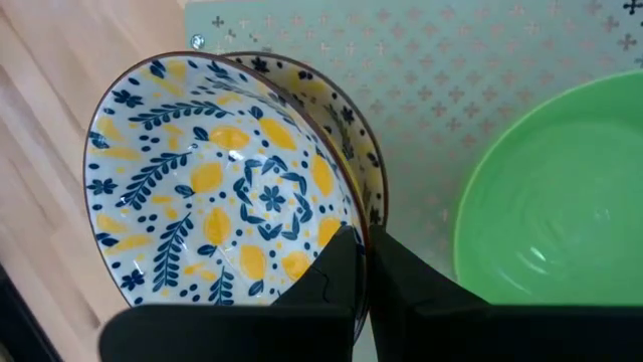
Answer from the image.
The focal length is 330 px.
depth reading for the spot at (138, 282) - 0.150 meters.
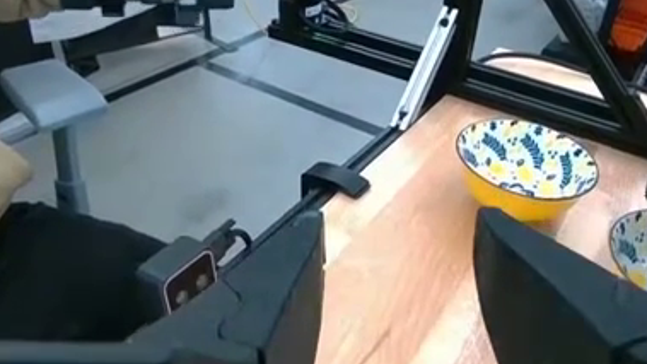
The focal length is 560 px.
depth reading for the spot at (453, 216) - 0.504 meters.
